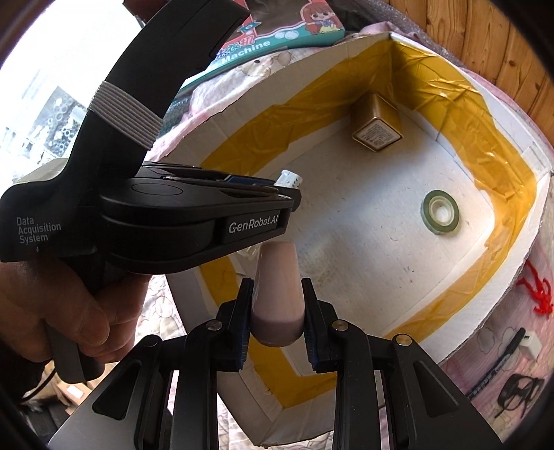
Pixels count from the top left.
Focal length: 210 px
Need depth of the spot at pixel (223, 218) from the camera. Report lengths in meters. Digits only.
0.066
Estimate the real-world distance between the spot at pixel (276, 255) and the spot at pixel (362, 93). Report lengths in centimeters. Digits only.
23.3
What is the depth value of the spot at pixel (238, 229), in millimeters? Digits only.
74
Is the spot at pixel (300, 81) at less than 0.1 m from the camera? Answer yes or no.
no
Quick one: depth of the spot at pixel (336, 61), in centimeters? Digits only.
16.0
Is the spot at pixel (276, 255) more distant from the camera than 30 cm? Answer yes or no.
no
